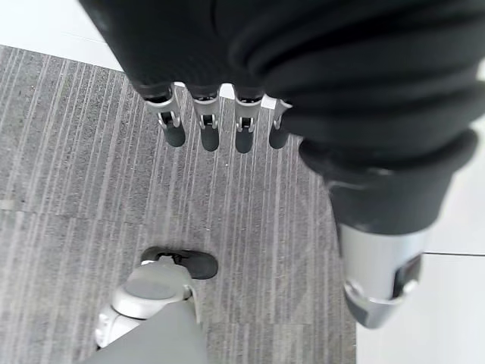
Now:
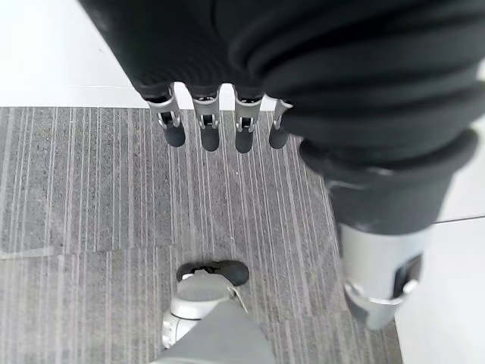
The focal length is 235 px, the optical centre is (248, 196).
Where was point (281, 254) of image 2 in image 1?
[255, 255]
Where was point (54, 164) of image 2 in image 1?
[33, 114]
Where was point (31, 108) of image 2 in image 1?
[22, 51]
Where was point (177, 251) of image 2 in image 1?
[147, 232]
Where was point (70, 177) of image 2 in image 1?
[47, 131]
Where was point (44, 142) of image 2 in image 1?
[27, 89]
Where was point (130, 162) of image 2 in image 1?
[116, 129]
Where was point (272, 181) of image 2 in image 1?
[261, 180]
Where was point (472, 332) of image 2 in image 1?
out of view
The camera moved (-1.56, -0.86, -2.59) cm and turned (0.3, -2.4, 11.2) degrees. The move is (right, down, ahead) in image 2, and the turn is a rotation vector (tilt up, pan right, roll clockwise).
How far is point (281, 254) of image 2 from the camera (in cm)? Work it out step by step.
Match in image 1: (255, 255)
Lens distortion: small
Corrected for the turn = (255, 255) rotated by (-0.3, 2.4, -11.2) degrees = (276, 253)
Parallax in x = 276 - 281 = -5 px, too small to triangulate
Estimated depth: about 64.8 cm
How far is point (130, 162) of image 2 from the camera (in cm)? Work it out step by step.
Match in image 1: (116, 129)
Lens distortion: small
Corrected for the turn = (116, 129) rotated by (-0.3, 2.4, -11.2) degrees = (119, 157)
Parallax in x = 119 - 130 = -11 px
Pixels from centre = 119 - 248 = -129 px
Depth = (focal length * move right - pixels from centre * move ahead) / parallax = (235 * (-1.56) - (-129) * (-2.59)) / (-11) = (-366.6 - 334.11) / (-11) = -700.71 / (-11) = 63.7 cm
